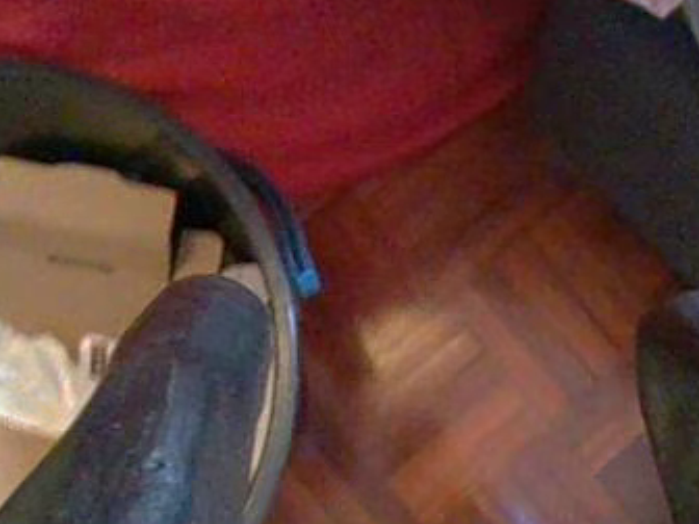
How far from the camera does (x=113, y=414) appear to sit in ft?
0.226

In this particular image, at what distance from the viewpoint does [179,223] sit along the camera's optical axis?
50.6cm

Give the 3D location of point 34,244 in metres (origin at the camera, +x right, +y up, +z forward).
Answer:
(-0.183, 0.010, 0.494)

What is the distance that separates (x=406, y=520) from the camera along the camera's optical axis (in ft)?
2.043

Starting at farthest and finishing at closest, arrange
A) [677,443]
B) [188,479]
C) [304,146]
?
1. [304,146]
2. [677,443]
3. [188,479]

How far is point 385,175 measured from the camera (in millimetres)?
679

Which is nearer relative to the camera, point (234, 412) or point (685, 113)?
point (234, 412)

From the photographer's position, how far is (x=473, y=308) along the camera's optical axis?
2.147 ft

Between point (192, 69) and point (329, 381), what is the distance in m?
0.279

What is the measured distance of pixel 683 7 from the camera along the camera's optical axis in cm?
42.3

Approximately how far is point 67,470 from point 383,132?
0.563 m

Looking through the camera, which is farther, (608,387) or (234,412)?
(608,387)

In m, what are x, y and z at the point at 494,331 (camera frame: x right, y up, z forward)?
(0.112, -0.055, 0.650)

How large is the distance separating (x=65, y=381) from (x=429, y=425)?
10.54 inches

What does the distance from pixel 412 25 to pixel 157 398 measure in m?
0.489

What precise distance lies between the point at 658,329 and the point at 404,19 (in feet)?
1.482

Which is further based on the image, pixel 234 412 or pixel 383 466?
pixel 383 466

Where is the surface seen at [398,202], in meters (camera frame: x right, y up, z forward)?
(0.039, 0.047, 0.675)

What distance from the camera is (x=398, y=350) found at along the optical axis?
0.651 m

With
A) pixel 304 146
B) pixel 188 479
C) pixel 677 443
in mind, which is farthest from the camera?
pixel 304 146

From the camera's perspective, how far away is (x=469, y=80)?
2.023ft

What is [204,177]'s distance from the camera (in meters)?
0.433

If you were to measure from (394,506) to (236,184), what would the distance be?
335 millimetres
